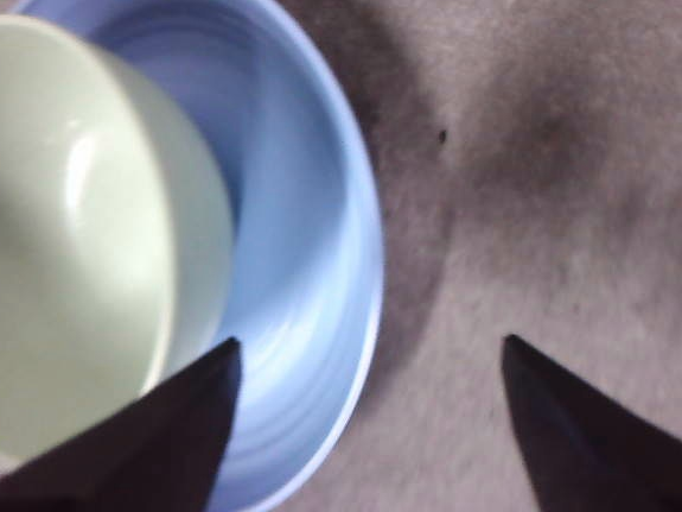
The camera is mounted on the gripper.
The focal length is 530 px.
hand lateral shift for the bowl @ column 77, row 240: left by 12.2 cm
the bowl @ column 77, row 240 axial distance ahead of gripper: 10.2 cm
